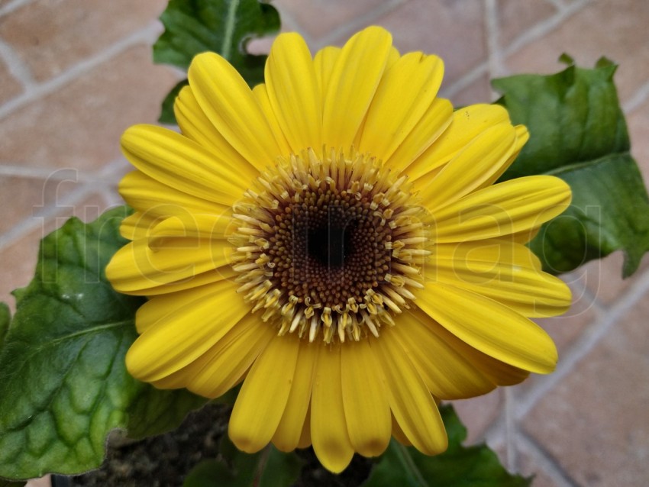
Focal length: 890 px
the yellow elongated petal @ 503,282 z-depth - 0.18m
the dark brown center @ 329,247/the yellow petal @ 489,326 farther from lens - the dark brown center
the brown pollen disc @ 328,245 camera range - 0.21m
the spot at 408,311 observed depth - 0.19m
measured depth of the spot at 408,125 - 0.18m
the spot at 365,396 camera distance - 0.19m
